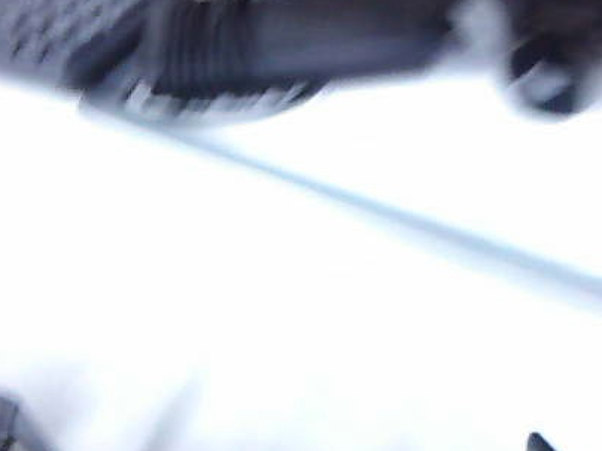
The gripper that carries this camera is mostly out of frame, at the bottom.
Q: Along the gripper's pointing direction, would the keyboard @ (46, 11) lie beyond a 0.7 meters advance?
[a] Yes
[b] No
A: [b]
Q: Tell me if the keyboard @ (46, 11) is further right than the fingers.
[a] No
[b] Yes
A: [a]
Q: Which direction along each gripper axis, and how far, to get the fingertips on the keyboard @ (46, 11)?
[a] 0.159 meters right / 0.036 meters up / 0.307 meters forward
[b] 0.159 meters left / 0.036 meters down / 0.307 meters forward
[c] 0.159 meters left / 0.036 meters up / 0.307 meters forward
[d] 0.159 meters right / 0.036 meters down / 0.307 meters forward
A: [b]
